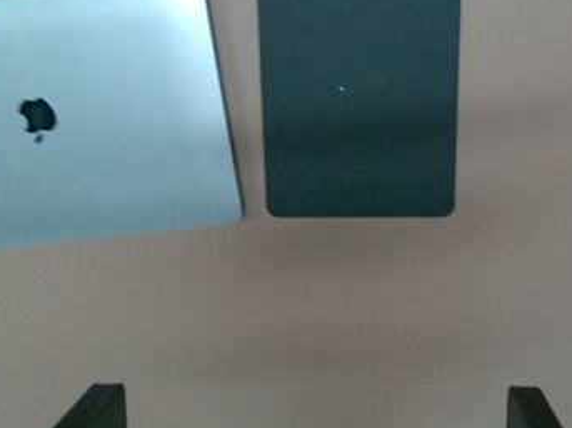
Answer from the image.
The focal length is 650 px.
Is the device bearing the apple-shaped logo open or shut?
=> Shut
How much distance separates the camera from the spot at pixel column 235, row 209?
=> About 22.2 inches.
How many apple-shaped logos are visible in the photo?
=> One
I need to know which of the spot at pixel column 539, row 420 and the laptop near column 45, row 107 is farther from the camera.
=> The laptop near column 45, row 107.
Please determine how far apart the spot at pixel column 102, row 140 and the laptop near column 45, row 107 are.
=> About 2.1 inches.
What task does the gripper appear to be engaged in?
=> No clear task; it holds nothing
